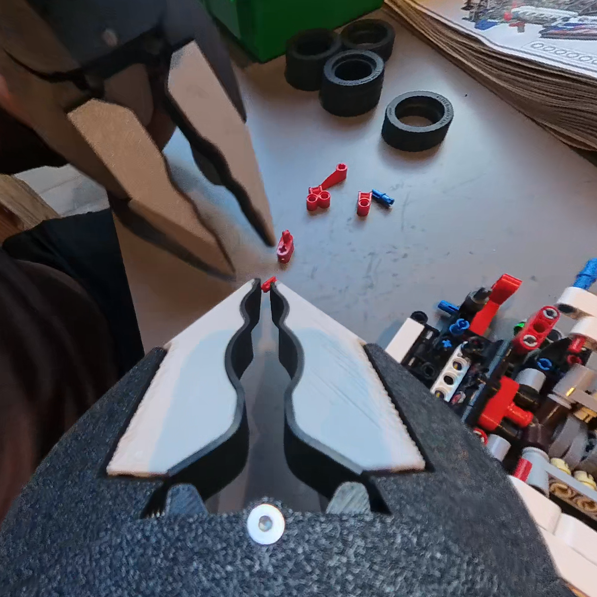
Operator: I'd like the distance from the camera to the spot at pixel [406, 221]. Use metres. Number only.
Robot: 0.208
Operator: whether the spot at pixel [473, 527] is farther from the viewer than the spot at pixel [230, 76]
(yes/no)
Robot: No
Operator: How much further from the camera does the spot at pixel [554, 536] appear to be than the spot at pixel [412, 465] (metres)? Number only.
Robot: 0.028
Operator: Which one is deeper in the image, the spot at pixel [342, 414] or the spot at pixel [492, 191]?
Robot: spot at pixel [492, 191]
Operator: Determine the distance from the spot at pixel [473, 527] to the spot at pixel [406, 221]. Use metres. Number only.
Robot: 0.178
